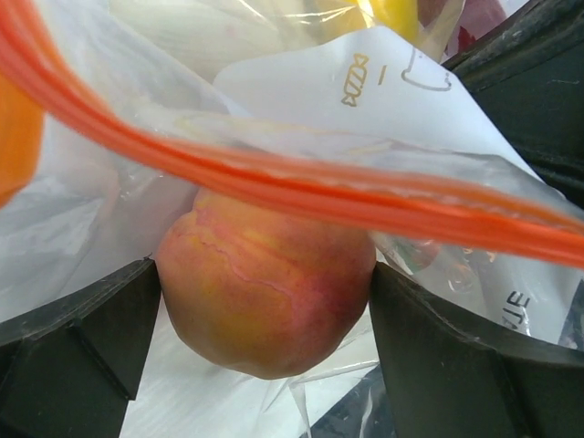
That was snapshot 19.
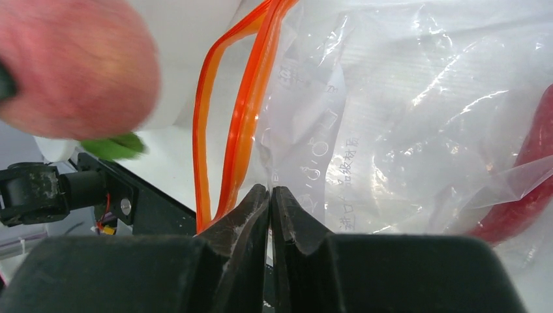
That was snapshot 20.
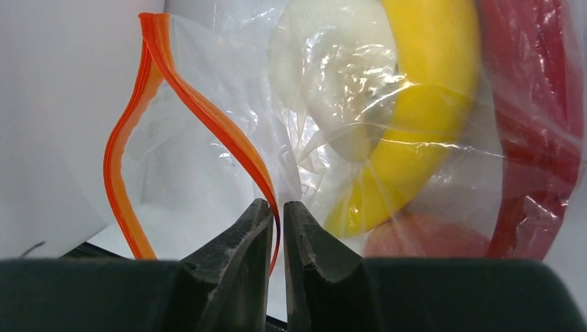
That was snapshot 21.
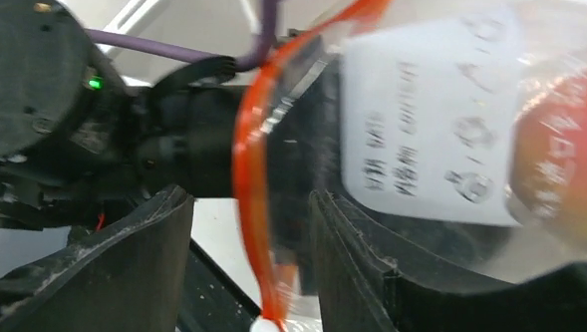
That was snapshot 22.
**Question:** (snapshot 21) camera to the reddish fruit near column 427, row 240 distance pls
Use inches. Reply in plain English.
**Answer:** The reddish fruit near column 427, row 240 lies at roughly 7.3 inches from the camera.

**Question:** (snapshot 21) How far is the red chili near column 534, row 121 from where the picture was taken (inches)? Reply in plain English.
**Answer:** The red chili near column 534, row 121 appears at a camera distance of 5.7 inches.

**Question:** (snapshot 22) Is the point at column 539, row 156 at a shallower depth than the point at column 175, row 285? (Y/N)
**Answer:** N

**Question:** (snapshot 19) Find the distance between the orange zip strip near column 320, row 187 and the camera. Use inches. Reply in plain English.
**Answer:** The orange zip strip near column 320, row 187 has a depth from the camera of 4.8 inches.

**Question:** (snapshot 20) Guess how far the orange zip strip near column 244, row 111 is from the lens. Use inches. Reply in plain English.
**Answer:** Relative to the camera, the orange zip strip near column 244, row 111 sits at a depth of 5.5 inches.

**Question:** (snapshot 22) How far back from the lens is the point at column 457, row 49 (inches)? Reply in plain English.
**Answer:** The range from the camera to the point at column 457, row 49 is 5.4 inches.

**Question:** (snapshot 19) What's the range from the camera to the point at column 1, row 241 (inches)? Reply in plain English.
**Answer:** The point at column 1, row 241 appears at a camera distance of 5.0 inches.

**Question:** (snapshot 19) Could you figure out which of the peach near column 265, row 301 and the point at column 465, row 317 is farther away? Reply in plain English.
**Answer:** In terms of distance to the camera, between the peach near column 265, row 301 and the point at column 465, row 317 the larger belongs to the peach near column 265, row 301.

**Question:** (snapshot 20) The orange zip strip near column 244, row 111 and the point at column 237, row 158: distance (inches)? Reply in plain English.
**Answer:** distance from the orange zip strip near column 244, row 111 to the point at column 237, row 158 is roughly 0.9 inches

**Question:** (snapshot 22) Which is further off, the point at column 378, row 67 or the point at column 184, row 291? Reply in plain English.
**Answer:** Between the point at column 378, row 67 and the point at column 184, row 291, the greater distance from the camera belongs to the point at column 184, row 291.

